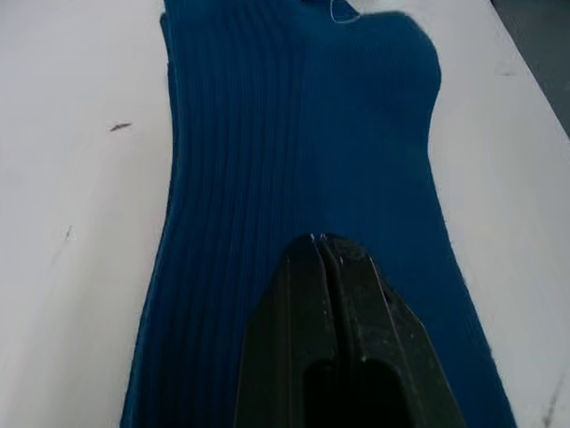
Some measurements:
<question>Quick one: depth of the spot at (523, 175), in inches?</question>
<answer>4.8 in</answer>
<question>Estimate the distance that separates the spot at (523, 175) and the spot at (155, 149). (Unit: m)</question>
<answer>0.123 m</answer>
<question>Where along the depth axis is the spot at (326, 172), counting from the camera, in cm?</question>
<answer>11.2 cm</answer>
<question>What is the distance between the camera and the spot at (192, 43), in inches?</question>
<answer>5.2 in</answer>
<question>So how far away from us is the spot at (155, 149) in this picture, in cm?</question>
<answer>12.4 cm</answer>
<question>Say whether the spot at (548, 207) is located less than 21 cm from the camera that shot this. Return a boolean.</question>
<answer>true</answer>
